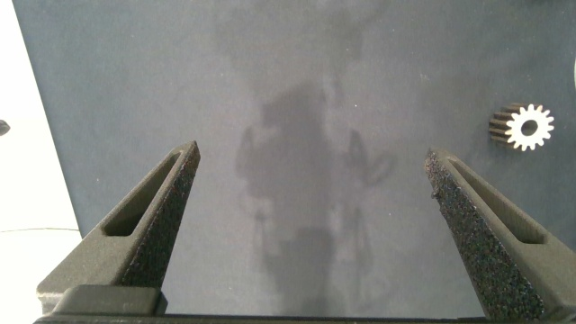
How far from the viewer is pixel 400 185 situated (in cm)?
30.6

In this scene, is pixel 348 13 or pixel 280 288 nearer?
pixel 348 13

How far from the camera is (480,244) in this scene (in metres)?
0.09

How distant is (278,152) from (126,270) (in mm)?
239

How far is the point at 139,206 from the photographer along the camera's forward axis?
0.09m

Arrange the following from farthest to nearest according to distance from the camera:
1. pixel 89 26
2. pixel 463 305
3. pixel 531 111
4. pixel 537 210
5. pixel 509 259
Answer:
pixel 463 305
pixel 537 210
pixel 89 26
pixel 531 111
pixel 509 259

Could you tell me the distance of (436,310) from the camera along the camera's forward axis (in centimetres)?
33.8

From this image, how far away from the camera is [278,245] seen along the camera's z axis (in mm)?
327

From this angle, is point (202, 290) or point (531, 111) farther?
point (202, 290)

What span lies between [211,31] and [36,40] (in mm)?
173

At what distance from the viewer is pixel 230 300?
0.35 metres

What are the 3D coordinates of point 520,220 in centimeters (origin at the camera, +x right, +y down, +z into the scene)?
(6.8, 1.7, 8.5)

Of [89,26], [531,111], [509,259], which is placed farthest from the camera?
[89,26]

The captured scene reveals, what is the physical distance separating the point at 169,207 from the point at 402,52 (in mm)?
263

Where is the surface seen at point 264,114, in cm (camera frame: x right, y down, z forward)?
(-2.4, -4.7, 29.4)

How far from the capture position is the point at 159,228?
86 millimetres

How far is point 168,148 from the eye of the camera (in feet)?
1.00

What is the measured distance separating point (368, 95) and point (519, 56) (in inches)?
5.70

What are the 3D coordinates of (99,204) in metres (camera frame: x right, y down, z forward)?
(-0.209, 0.048, 0.322)

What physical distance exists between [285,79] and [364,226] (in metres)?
0.18

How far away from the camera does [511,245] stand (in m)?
0.08

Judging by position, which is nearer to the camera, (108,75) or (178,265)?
(108,75)

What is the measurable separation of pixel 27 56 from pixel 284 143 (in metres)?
0.27
